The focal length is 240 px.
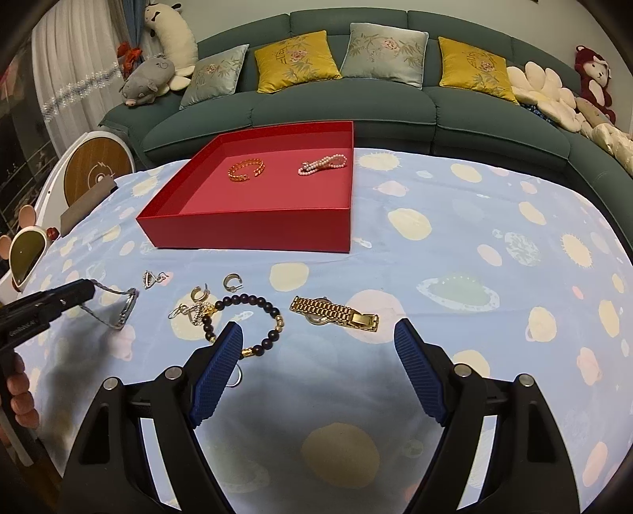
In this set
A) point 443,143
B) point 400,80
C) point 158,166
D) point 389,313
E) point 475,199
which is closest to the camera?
point 389,313

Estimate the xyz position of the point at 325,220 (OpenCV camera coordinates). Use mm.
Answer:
(7, -28, 194)

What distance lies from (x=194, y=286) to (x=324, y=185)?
19.6 cm

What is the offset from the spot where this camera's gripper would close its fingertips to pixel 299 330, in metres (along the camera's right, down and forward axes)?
(-0.014, 0.018, 0.044)

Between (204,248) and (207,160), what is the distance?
19.2cm

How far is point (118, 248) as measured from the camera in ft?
0.905

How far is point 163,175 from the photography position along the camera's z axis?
16.01 inches

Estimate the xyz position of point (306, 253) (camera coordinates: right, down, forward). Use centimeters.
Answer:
(-0.9, -0.3, 22.4)

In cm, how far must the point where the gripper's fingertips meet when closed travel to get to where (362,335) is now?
5.2

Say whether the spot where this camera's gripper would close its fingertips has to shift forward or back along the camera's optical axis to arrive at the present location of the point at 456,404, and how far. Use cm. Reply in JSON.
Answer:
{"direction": "back", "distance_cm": 7.5}

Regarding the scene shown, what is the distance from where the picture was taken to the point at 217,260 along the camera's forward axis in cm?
23.1

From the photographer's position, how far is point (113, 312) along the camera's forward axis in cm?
19.7

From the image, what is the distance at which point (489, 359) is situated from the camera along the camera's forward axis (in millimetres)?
133

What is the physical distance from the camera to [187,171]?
0.305 metres

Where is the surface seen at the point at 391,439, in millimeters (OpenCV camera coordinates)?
(46, 111, 112)

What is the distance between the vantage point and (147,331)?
7.09 inches

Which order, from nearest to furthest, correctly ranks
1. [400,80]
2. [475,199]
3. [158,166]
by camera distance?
1. [475,199]
2. [400,80]
3. [158,166]

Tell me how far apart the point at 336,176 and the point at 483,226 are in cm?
19.4

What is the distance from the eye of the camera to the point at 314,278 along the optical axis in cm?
20.4

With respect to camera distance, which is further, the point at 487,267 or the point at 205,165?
the point at 205,165

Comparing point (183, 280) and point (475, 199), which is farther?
point (475, 199)

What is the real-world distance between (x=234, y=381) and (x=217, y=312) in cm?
6.3

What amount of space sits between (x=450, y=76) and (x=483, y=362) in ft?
4.136

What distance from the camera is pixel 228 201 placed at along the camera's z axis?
304 millimetres

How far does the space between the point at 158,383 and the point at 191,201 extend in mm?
314

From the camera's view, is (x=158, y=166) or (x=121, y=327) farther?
(x=158, y=166)

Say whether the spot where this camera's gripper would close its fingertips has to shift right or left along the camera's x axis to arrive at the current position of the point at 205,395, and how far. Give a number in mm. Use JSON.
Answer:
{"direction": "left", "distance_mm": 37}
